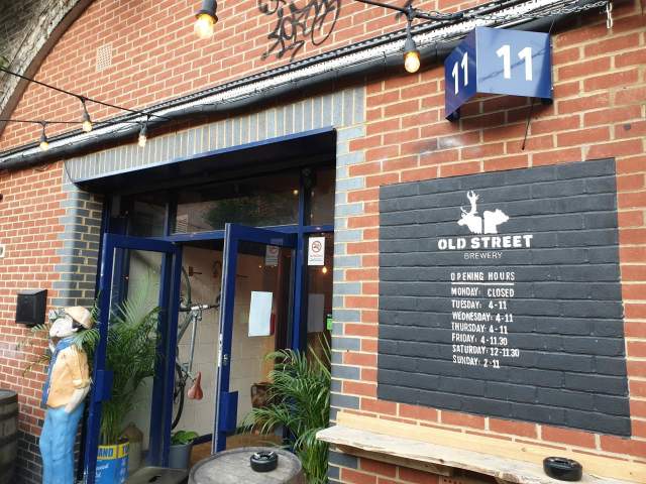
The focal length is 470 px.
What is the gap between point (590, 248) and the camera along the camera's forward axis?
87.0 inches

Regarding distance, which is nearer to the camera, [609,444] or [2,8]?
[609,444]

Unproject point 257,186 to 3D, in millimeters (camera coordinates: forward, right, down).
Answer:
(4246, -583, -502)

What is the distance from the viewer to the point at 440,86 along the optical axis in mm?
2723

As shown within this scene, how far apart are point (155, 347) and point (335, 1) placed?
3.47 metres

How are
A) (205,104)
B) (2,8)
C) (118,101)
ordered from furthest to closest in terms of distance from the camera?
(2,8)
(118,101)
(205,104)

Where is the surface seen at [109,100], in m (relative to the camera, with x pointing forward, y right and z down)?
(4.53, -2.04, -1.36)

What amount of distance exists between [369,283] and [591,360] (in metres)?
1.19

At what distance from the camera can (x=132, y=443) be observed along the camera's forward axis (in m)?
4.64

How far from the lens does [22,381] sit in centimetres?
477

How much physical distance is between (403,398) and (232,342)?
140cm

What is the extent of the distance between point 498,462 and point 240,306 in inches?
90.3

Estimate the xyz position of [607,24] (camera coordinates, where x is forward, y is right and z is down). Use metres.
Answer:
(2.30, 1.38, -1.06)

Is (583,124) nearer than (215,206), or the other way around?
(583,124)

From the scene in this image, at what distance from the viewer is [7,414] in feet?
13.8

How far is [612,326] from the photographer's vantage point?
84.0 inches

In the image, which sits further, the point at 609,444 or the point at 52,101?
the point at 52,101

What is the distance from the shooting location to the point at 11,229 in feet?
17.2

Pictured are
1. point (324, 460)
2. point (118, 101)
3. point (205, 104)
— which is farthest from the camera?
point (118, 101)

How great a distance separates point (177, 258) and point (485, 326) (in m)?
3.30

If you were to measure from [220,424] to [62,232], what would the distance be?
9.26 feet

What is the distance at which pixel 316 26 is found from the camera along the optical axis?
333cm

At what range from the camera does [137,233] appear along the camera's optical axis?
5.10 m
